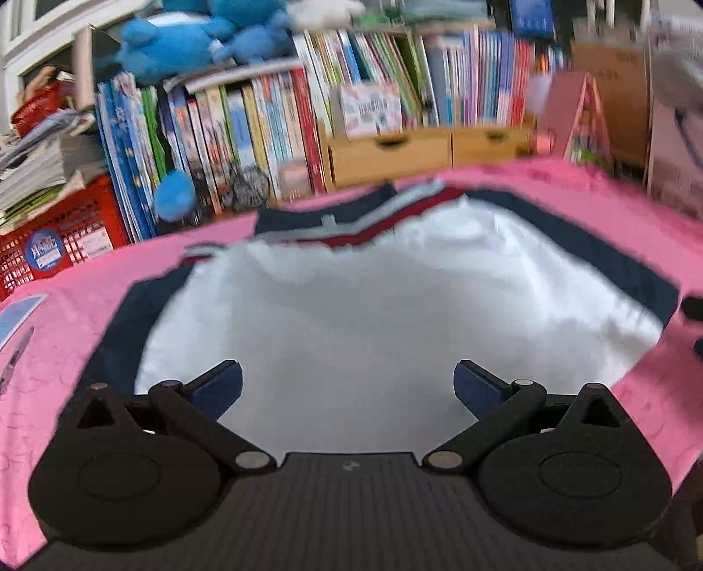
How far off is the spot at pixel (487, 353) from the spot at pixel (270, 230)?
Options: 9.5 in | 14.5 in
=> 9.5 in
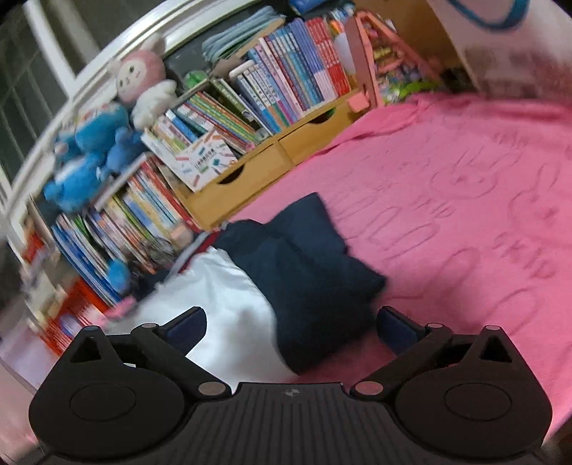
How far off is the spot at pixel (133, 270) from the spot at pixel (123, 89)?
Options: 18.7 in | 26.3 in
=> 18.7 in
